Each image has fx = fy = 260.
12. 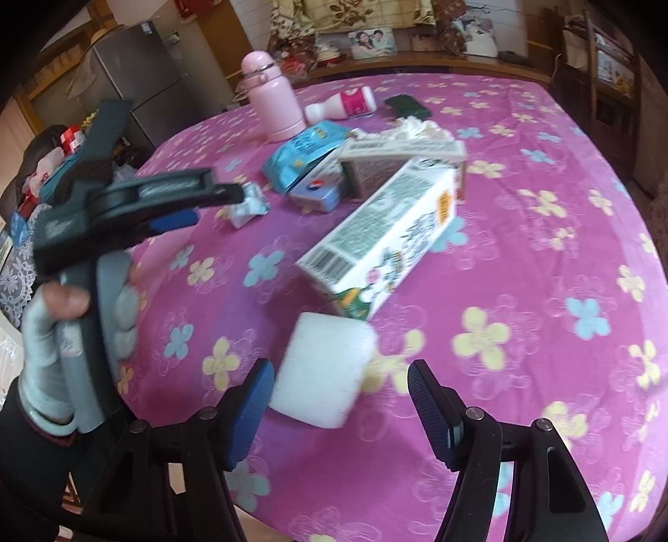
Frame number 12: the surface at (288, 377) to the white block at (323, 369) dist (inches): 0.8
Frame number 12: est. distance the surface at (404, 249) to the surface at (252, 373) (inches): 4.2
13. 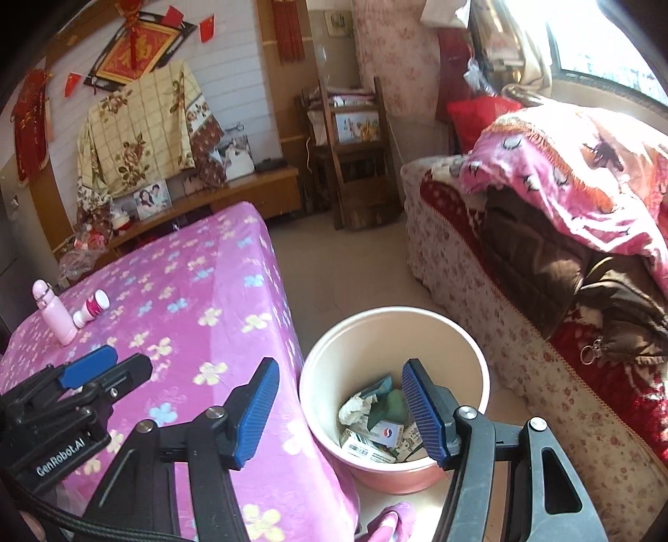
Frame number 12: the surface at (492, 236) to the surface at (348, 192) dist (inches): 5.1
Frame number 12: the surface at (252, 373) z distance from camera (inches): 4.1
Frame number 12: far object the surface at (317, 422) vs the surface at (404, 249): surface at (404, 249)
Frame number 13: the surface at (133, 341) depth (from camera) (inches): 12.7
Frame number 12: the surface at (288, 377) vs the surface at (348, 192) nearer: surface at (288, 377)
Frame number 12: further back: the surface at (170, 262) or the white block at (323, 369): surface at (170, 262)
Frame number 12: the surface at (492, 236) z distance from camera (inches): 6.7
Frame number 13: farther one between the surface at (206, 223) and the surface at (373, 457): surface at (206, 223)
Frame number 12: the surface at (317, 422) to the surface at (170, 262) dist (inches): 10.9
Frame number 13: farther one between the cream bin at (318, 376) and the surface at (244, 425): cream bin at (318, 376)
